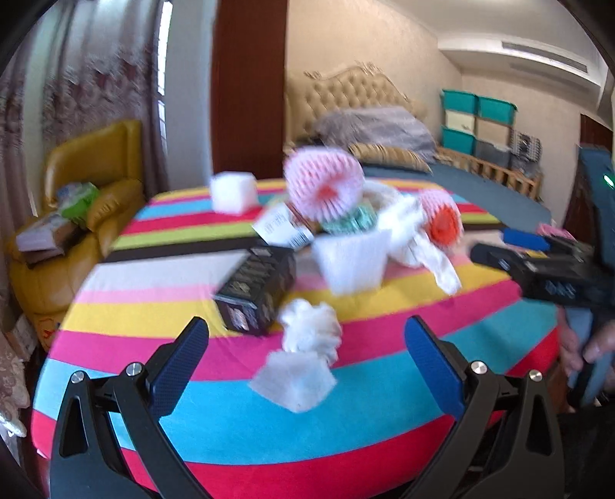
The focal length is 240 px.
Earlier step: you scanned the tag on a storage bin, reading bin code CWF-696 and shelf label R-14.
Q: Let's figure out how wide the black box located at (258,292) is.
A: 5.5 cm.
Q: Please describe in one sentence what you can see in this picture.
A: A table with a brightly striped cover holds a black box, white blocks, crumpled white material and pink netted items, with a yellow armchair and a bed with a tufted headboard behind it.
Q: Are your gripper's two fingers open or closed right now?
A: Open
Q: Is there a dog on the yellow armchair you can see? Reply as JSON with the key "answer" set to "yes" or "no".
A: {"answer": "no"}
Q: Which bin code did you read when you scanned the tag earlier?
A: The bin code I read was CWF-696.
